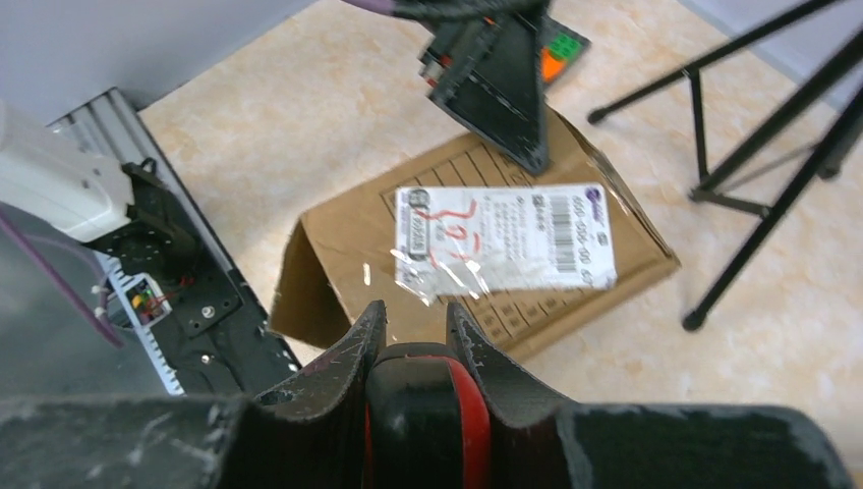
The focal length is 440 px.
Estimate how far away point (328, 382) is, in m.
0.088
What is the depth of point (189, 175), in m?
0.583
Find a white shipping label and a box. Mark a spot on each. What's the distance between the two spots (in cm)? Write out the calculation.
White shipping label: pixel (486, 239), depth ~ 26.7 cm
Box: pixel (340, 262), depth ~ 26.5 cm
Difference in the image plane ~ 8.9 cm
Depth difference = 26.7 - 26.5 = 0.2 cm
Straight-line distance = sqrt(difference in the image plane**2 + depth difference**2) = sqrt(8.9**2 + 0.2**2) = 8.9 cm
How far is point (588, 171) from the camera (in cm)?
27.5
